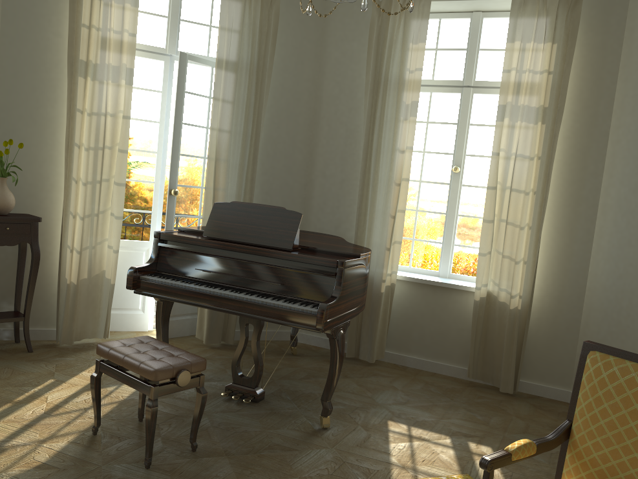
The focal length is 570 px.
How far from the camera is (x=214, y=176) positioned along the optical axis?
206 inches

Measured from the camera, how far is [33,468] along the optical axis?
295 centimetres

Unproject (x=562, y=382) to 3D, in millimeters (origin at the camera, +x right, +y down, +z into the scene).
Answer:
(2101, 1238, 4944)

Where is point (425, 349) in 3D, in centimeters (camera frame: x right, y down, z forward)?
(100, 104, 541)

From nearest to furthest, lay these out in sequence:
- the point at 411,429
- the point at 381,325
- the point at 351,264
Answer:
the point at 351,264 → the point at 411,429 → the point at 381,325

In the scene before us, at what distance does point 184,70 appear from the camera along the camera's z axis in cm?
527

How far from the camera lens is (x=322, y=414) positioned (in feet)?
12.6

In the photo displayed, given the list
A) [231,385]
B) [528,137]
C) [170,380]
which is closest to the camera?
[170,380]

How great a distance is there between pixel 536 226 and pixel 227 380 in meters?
2.87

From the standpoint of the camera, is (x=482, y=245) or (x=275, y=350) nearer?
(x=482, y=245)

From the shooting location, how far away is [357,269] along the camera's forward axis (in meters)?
3.84

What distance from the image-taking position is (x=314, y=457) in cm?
341

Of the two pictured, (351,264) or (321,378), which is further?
(321,378)

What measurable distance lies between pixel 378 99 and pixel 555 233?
198cm

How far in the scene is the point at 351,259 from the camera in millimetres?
3736

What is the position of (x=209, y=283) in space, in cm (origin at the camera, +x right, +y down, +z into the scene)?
(-76, 31, 399)

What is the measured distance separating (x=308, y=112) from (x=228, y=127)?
894 millimetres

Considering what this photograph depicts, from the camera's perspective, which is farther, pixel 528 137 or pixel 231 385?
pixel 528 137

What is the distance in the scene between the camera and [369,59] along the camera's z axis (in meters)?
5.34

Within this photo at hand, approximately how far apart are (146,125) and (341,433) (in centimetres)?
344

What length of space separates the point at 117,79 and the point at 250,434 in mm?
3173

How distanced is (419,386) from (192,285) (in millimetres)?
2216

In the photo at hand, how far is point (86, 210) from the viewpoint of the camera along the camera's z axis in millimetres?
4928
